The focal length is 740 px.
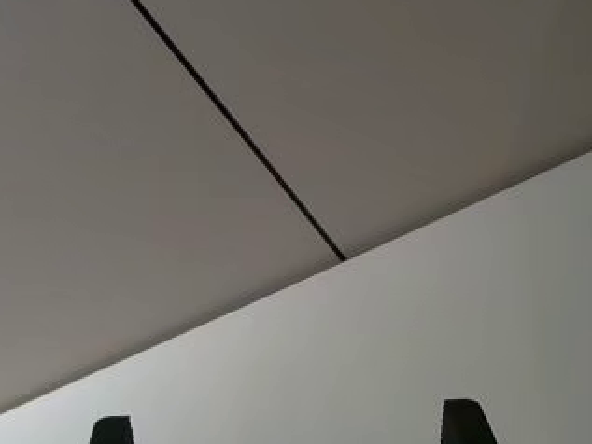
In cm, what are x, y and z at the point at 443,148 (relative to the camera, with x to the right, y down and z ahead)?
(10.4, -5.2, 52.7)

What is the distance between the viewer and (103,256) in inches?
24.24

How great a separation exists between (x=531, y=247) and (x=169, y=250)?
0.939 ft

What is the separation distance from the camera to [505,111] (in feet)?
1.65

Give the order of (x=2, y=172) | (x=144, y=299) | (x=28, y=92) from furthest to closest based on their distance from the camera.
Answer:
(x=144, y=299) > (x=2, y=172) > (x=28, y=92)

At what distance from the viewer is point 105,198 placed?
0.58 m

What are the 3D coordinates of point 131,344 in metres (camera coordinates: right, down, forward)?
(-0.154, 0.115, 0.681)

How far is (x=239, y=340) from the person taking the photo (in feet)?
1.94

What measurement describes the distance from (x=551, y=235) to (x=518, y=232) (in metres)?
0.03

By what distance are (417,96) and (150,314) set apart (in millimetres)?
311

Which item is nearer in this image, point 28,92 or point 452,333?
point 452,333

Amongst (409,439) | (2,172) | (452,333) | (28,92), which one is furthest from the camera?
(2,172)

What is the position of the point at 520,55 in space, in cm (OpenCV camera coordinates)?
(14.2, -10.6, 47.8)

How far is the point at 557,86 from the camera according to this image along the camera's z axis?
49.1 centimetres

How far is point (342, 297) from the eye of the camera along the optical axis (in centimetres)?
55.3

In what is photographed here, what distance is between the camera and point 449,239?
1.737 feet

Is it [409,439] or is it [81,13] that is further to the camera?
[81,13]

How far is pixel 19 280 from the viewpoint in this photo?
0.64 meters

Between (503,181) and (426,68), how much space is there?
0.11m

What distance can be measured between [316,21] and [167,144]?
145 mm

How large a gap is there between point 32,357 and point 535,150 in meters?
0.50

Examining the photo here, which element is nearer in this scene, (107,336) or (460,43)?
(460,43)

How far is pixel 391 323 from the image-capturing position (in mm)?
502
